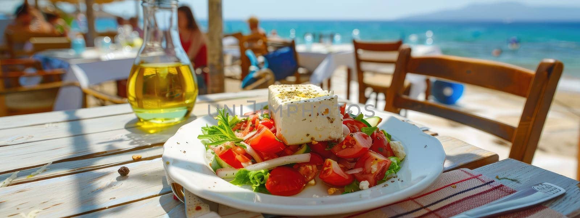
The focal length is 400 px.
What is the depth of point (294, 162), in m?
0.447
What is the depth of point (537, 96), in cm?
67.4
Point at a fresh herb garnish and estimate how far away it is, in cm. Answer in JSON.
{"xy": [222, 130], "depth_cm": 47.1}
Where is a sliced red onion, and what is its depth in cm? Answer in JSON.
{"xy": [280, 161], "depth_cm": 44.4}
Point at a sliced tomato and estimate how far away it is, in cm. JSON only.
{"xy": [372, 167], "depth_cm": 42.4}
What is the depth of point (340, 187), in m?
0.426
